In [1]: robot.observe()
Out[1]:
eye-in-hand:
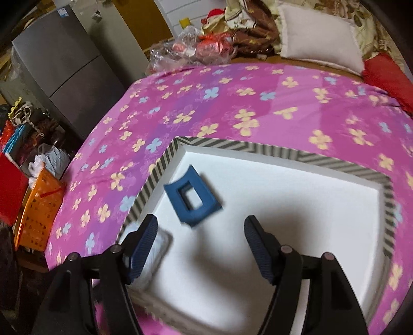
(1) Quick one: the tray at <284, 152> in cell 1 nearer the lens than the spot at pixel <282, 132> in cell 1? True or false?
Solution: true
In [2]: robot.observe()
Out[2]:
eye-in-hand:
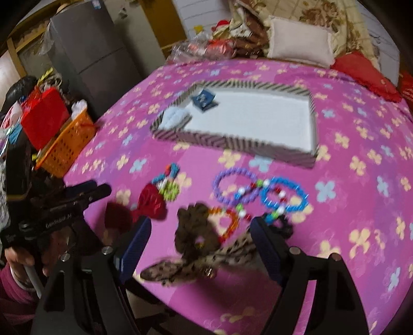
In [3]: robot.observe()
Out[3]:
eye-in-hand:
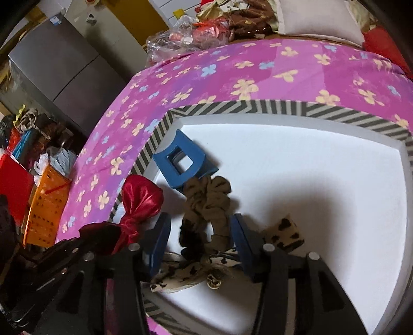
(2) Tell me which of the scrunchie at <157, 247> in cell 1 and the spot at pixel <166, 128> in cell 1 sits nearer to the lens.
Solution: scrunchie at <157, 247> in cell 1
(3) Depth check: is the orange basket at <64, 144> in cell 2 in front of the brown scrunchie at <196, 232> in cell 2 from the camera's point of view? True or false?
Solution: false
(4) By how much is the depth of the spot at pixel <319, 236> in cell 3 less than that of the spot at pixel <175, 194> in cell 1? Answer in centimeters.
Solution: 10.2
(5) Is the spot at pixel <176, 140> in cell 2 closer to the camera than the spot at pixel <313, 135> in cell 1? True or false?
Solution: false
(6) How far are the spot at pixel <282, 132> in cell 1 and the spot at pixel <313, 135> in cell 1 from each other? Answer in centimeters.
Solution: 5.5
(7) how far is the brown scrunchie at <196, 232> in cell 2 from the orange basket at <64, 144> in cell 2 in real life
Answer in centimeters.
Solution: 59.5
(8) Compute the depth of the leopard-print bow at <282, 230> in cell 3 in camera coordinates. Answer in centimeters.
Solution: 9.1
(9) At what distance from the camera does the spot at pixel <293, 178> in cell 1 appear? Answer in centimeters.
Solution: 17.5
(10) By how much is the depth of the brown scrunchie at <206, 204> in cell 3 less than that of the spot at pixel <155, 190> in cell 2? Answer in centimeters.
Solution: 10.6
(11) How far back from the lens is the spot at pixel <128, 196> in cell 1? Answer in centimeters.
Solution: 26.2
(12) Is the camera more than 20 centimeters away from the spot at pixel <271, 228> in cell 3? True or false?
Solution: false
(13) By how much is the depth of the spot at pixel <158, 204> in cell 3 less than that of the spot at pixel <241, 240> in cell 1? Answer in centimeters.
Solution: 2.6
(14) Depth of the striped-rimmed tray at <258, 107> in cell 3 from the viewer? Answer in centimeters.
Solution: 15.1
